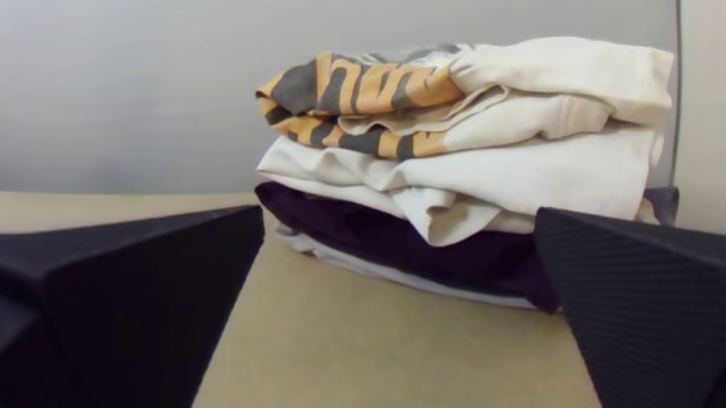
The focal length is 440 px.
Question: What distance is the surface at (520,149) from the camera at?
[A] 0.423 m
[B] 0.263 m
Answer: [B] 0.263 m

Question: What depth would a depth sensor at the camera report for the surface at (131,318)?
[A] 0.137 m
[B] 0.062 m
[C] 0.028 m
Answer: [B] 0.062 m

Question: Can you tell me which is farther away, the surface at (410,262) or the surface at (211,167)?
[A] the surface at (211,167)
[B] the surface at (410,262)
Answer: [A] the surface at (211,167)

Question: hey which is further back, the surface at (134,75) or the surface at (204,257)
[A] the surface at (134,75)
[B] the surface at (204,257)
Answer: [A] the surface at (134,75)

Question: From the camera, how far is the surface at (706,197)?
[A] 0.285 m
[B] 0.867 m
[C] 0.598 m
[D] 0.413 m
Answer: [C] 0.598 m

Question: Estimate, in the real 3D scene, the distance from the surface at (410,262) to the surface at (520,149).
[A] 0.555 m
[B] 0.337 m
[C] 0.125 m
[D] 0.205 m
Answer: [C] 0.125 m

